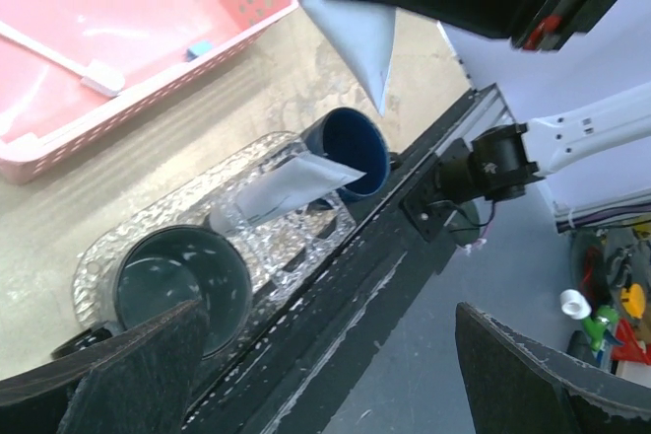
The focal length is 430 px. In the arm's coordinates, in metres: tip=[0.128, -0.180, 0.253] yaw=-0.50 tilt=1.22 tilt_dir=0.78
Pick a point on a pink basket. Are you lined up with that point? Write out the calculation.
Pink basket: at (16, 104)
Spot straight below the gripper: (143, 336)
Gap right in the picture ≈ -0.110 m
Gap up in the picture ≈ 0.162 m
Picture right, in the arm's axes = (cos(yaw), sin(yaw)) = (cos(-0.50), sin(-0.50)) = (0.878, -0.479)
Picture up, in the arm's axes = (-sin(yaw), cos(yaw)) = (0.479, 0.878)
Move = gap right * picture right + gap up * picture up = -0.110 * (0.878, -0.479) + 0.162 * (0.479, 0.878) = (-0.019, 0.195) m
Target = tip + move = (0.128, -0.180) + (-0.019, 0.195) = (0.109, 0.015) m
Distance to move = sqrt((-0.019)^2 + 0.195^2) = 0.196 m
Lined up (within 0.02 m)? 0.196 >= 0.02, so no
